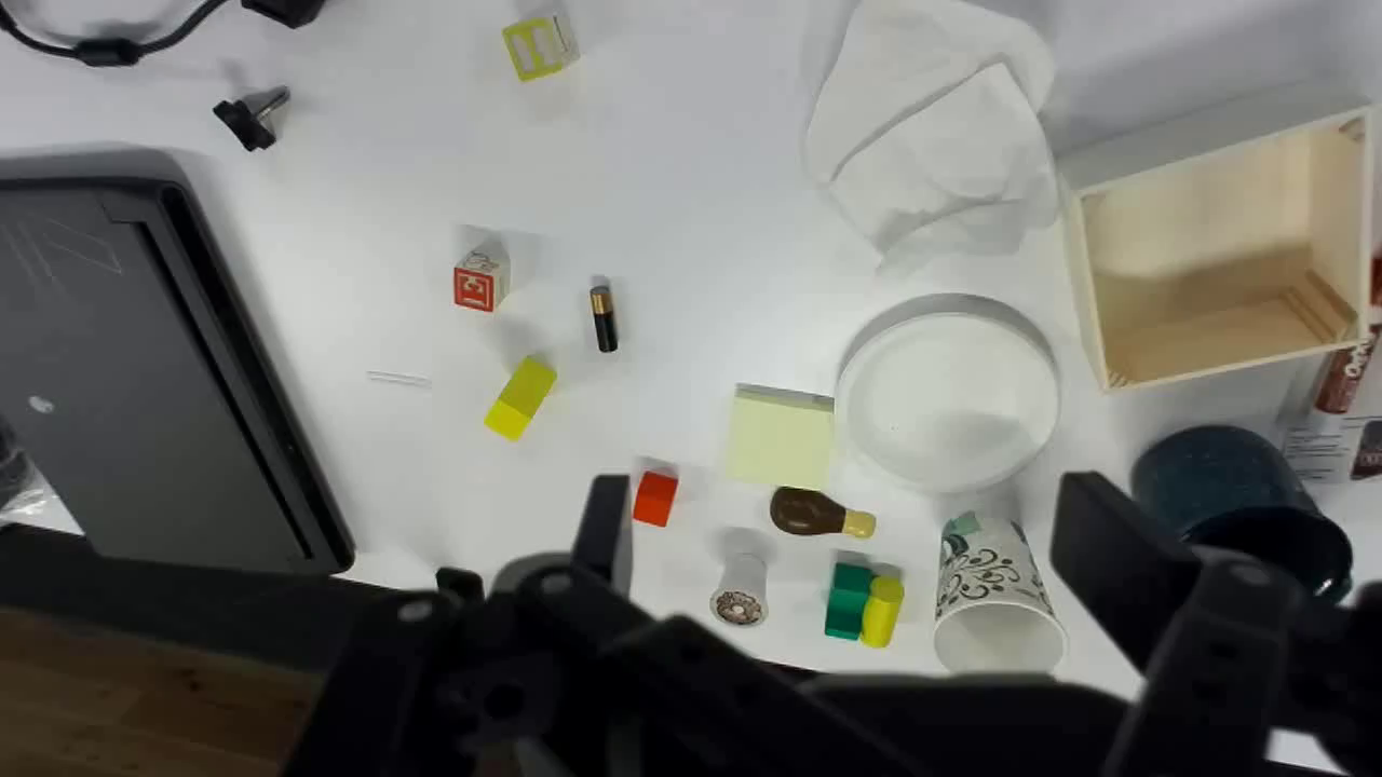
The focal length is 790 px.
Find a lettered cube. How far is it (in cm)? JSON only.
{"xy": [482, 271], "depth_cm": 54.0}
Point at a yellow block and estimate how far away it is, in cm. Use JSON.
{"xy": [525, 392], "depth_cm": 58.2}
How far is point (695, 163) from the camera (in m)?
0.498
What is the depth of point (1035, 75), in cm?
43.5
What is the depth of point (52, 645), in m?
2.276
